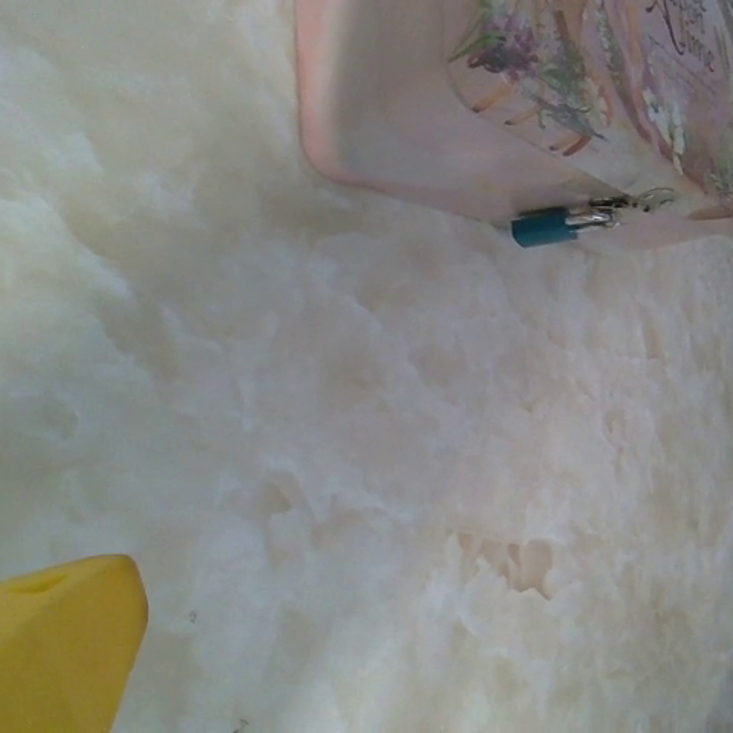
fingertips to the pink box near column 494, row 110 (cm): 12.9
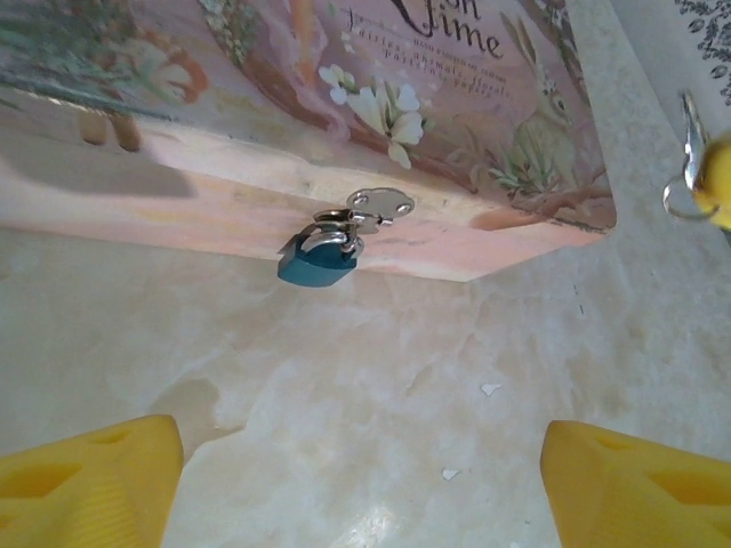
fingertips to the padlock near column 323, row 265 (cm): 8.3
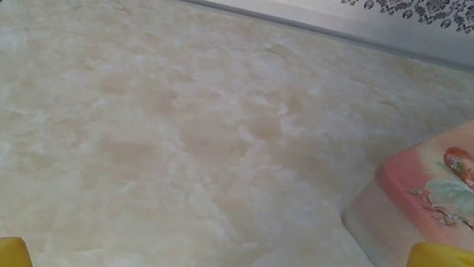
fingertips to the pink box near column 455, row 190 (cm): 26.4
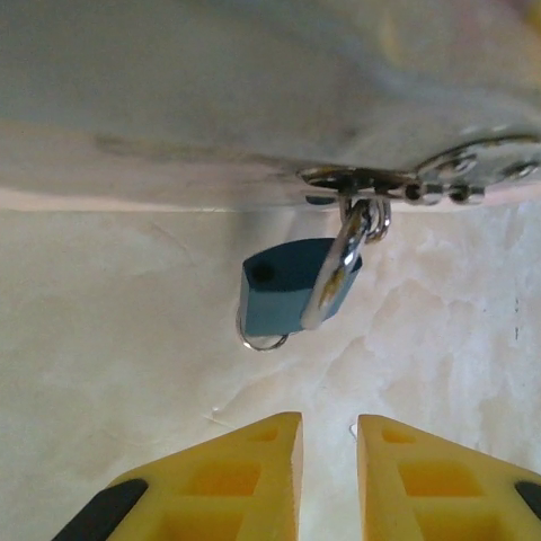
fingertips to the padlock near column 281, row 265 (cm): 3.9
